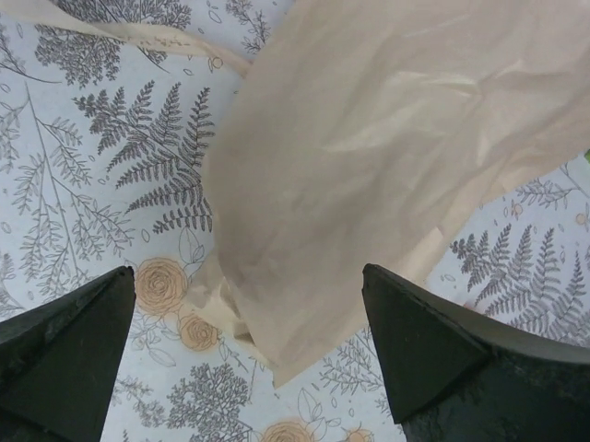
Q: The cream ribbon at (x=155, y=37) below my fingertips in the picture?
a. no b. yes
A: a
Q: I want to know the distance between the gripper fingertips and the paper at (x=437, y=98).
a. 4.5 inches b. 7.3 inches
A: a
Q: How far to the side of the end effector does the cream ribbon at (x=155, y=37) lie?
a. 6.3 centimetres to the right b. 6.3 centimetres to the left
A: b
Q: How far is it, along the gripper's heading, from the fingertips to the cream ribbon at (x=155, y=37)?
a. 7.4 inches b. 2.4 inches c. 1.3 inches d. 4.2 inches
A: a
